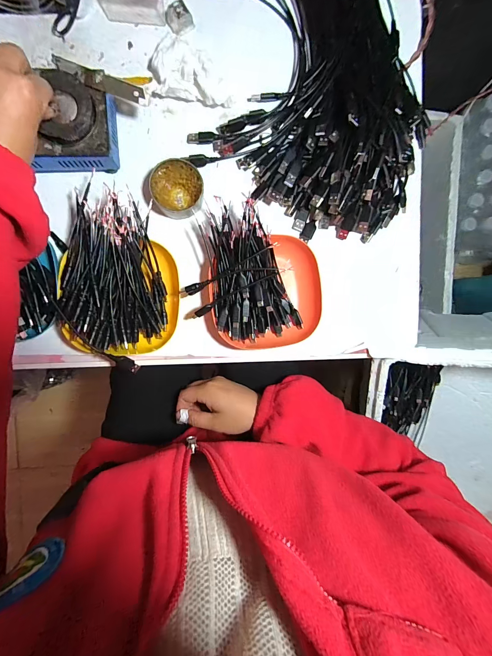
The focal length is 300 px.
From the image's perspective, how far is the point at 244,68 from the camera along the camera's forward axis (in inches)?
15.29

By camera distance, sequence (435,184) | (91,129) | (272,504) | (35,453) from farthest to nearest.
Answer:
(35,453), (435,184), (91,129), (272,504)

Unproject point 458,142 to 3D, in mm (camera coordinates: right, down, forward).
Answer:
(496, -433, 699)

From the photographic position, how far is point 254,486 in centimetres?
26.8

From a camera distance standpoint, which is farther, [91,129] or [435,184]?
[435,184]

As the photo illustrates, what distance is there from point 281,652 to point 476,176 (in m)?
0.95

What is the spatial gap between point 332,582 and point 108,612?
0.459 ft

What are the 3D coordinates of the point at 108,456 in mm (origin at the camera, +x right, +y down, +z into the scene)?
(-196, 184, 430)

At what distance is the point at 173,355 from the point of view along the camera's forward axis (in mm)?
394

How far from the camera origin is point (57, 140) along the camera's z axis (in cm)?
33.3

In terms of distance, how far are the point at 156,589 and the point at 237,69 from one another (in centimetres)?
53.0

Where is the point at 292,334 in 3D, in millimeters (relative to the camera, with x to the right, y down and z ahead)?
(62, 9, 398)

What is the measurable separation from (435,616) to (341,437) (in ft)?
0.61

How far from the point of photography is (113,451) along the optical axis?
1.419ft

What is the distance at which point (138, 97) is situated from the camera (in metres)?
0.34

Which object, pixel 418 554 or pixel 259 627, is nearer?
pixel 259 627

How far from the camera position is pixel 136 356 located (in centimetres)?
38.0

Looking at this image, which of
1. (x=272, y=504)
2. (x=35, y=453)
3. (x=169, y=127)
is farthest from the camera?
(x=35, y=453)

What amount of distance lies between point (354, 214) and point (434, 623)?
15.10 inches

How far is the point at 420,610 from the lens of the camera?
0.19 meters

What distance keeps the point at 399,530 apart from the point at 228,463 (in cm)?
14.1

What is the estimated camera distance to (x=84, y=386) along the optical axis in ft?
2.97

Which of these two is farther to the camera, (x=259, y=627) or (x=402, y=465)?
(x=402, y=465)
